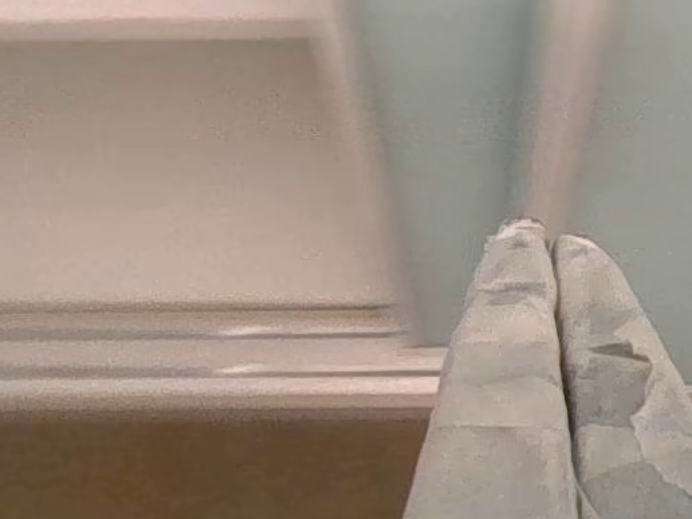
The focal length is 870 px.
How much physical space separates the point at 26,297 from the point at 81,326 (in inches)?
2.70

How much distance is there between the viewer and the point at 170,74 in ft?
3.419

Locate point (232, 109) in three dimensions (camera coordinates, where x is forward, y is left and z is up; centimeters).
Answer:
(101.6, 12.5, 16.9)

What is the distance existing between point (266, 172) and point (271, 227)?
0.225 feet

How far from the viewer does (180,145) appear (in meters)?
1.002

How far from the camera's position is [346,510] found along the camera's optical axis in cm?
89.5

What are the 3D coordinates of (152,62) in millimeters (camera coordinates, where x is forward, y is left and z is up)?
(1048, 219, 226)

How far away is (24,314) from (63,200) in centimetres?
13.3

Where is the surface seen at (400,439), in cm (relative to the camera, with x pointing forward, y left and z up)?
(92.6, -6.0, -19.4)

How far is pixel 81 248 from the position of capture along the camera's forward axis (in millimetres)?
957

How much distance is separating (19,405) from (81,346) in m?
0.081

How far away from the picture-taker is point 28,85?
3.448ft

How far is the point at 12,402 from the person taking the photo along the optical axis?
90.3 centimetres

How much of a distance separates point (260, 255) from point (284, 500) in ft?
0.849

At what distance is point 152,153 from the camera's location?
3.280 feet

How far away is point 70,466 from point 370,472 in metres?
0.314

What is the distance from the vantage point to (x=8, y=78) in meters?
1.057

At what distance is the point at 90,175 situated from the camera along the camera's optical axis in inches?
39.13
